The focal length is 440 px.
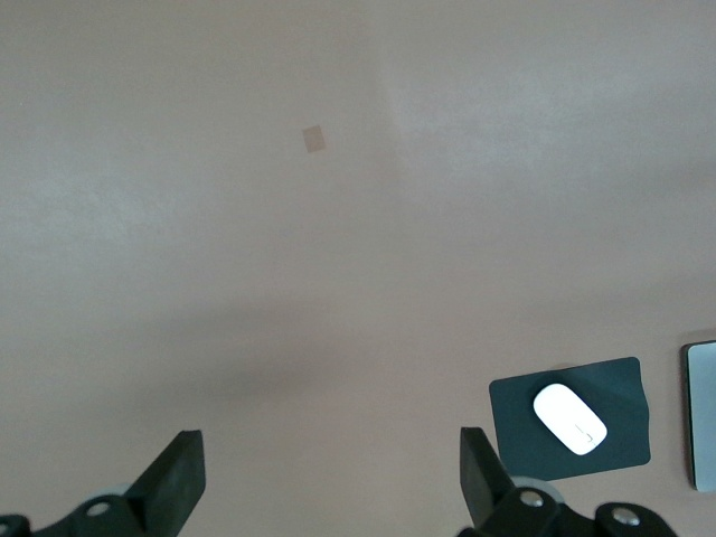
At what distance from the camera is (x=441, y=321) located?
22.61 inches

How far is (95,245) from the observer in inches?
22.20

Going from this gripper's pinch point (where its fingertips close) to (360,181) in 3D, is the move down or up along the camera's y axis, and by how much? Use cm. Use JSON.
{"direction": "up", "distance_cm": 17.8}

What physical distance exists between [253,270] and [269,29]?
297mm

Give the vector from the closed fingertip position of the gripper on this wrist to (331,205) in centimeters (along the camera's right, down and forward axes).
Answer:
(-2.8, -14.9, 38.9)

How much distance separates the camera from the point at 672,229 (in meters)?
0.553

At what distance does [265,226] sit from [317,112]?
15.7 centimetres

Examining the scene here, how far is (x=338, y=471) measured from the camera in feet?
1.991

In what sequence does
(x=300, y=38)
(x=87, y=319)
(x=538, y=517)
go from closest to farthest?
(x=538, y=517), (x=300, y=38), (x=87, y=319)

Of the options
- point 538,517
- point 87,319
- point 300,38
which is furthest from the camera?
point 87,319

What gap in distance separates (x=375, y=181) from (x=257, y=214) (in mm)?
156

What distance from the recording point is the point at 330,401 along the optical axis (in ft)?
1.941

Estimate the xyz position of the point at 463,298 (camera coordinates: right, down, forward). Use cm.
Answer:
(13.4, 3.2, 56.9)

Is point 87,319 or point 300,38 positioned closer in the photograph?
point 300,38

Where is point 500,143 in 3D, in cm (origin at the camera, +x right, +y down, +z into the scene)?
(17.4, -16.2, 54.0)

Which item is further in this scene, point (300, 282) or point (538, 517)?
point (300, 282)

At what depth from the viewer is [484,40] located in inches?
20.57

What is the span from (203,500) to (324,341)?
29.6 centimetres

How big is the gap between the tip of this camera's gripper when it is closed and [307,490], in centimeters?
51.5

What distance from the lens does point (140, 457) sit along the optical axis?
1.990 ft

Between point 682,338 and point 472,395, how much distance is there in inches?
11.39

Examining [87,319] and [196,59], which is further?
[87,319]

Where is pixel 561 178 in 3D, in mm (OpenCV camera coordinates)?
(253, -120, 546)

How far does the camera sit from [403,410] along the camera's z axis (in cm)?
59.2

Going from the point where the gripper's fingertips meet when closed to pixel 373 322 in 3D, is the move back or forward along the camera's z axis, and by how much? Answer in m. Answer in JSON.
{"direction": "forward", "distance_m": 0.411}

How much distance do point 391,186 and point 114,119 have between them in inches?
14.07

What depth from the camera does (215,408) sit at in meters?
0.595
